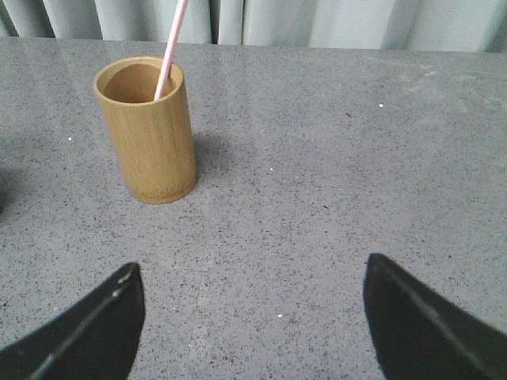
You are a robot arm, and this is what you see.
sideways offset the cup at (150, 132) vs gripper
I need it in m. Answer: left 0.092 m
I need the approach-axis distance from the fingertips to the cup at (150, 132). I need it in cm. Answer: roughly 23.5 cm
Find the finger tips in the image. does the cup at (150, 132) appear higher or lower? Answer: higher
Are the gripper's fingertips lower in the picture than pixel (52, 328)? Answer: no
